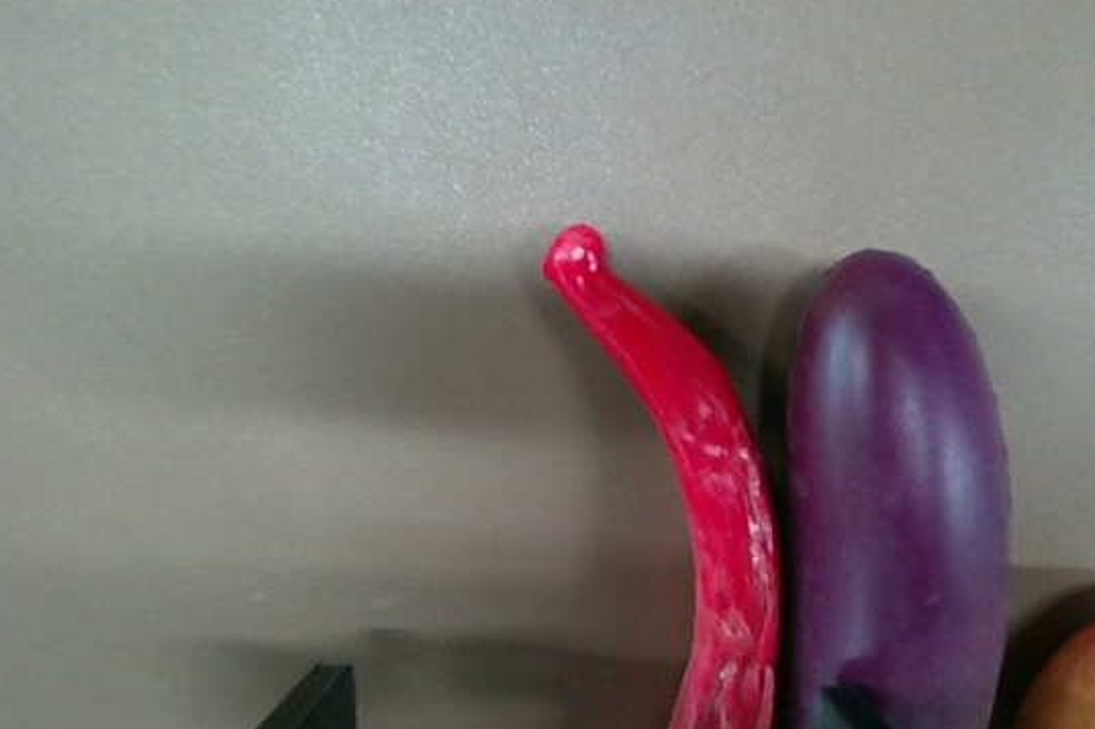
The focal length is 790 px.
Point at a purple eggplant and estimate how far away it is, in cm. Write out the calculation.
Location: (899, 480)
Endpoints: (787, 556), (1008, 575)
Apparent span = sqrt((1008 - 787)^2 + (575 - 556)^2) = 222 px
Physical span: about 3.9 cm
Distance = focal length * physical span / apparent span = 790 * 3.9 / 222 = 13.9 cm
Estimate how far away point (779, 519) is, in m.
0.164
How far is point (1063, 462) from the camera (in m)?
0.173
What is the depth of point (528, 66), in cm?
14.2
